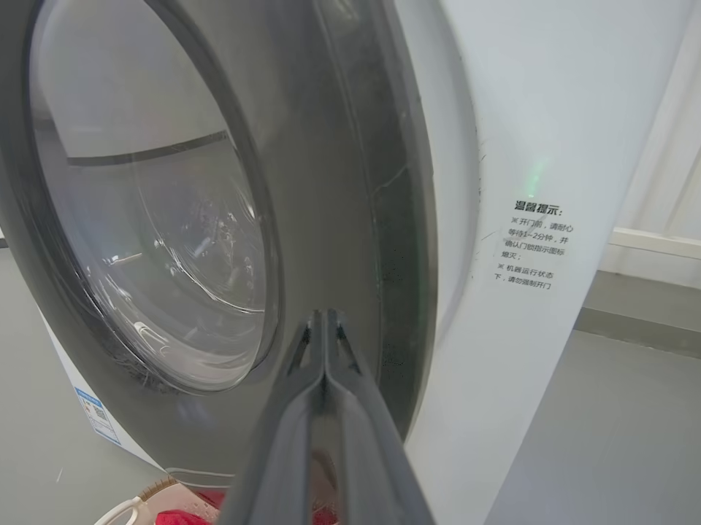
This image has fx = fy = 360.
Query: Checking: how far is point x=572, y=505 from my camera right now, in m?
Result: About 0.536 meters from the camera.
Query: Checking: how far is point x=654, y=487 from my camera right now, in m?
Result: About 0.579 meters from the camera.
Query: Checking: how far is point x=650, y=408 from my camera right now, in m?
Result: About 0.734 meters from the camera.
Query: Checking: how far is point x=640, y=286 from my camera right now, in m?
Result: About 0.963 meters from the camera.
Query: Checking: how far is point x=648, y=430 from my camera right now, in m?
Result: About 0.684 meters from the camera.
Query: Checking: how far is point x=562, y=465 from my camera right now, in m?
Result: About 0.603 meters from the camera.
